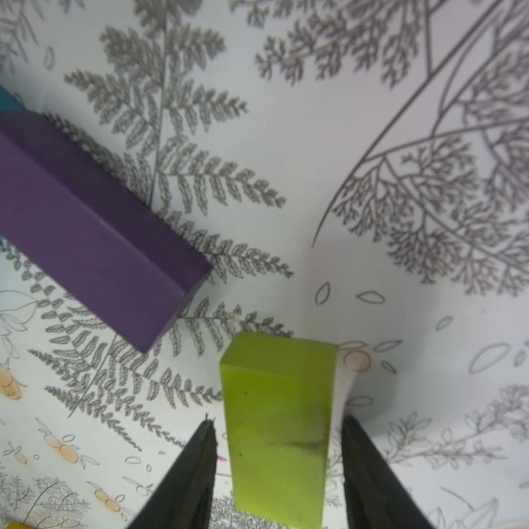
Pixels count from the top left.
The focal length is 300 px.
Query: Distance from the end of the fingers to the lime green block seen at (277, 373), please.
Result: 1.2 in.
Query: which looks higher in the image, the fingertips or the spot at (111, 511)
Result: The fingertips.
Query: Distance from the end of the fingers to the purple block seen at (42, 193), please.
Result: 3.6 in.
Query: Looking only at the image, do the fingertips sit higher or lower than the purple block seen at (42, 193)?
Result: Lower.
